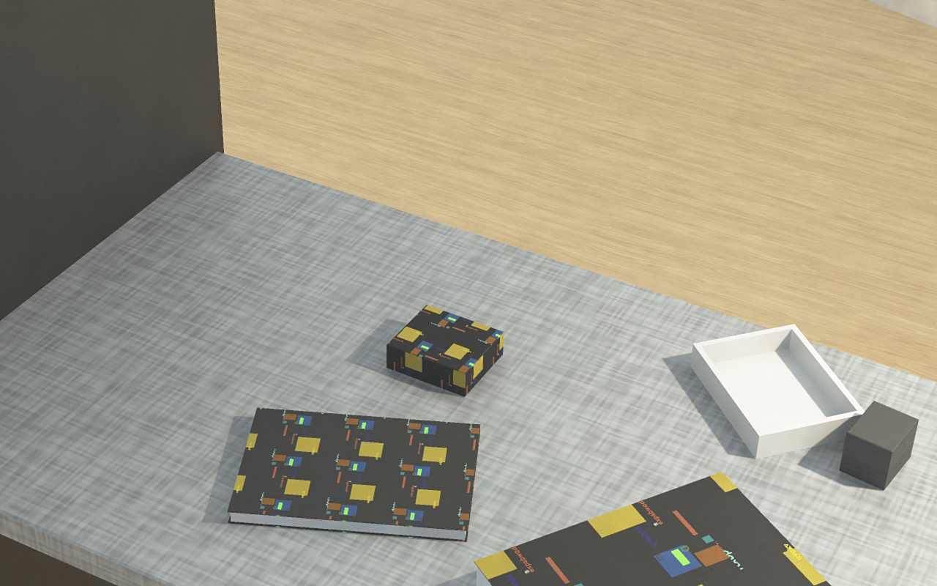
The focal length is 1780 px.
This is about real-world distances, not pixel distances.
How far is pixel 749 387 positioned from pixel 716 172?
6.598ft

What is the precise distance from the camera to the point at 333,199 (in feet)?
6.205

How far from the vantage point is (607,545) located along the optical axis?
1.428m

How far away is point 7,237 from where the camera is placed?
1.674 meters

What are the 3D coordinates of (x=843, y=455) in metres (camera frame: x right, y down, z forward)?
(0.326, 0.142, 1.546)

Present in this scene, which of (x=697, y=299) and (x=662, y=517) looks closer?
(x=662, y=517)

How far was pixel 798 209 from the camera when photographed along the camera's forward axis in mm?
3511

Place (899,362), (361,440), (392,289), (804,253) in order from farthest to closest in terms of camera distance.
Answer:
(804,253), (899,362), (392,289), (361,440)

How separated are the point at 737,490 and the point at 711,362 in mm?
180

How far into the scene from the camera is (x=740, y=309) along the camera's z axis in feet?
10.604

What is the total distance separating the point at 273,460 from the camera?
1.529m

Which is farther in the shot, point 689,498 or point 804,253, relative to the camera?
point 804,253

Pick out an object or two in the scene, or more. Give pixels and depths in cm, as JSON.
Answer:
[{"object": "block", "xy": [878, 444], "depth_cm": 151.9}, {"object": "box", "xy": [445, 350], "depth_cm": 163.7}]

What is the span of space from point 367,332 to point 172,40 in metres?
0.379

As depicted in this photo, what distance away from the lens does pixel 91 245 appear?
180.1cm

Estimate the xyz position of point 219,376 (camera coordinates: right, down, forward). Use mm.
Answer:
(-230, 77, 1642)

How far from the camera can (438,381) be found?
1634 mm

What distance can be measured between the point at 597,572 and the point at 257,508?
0.291 metres
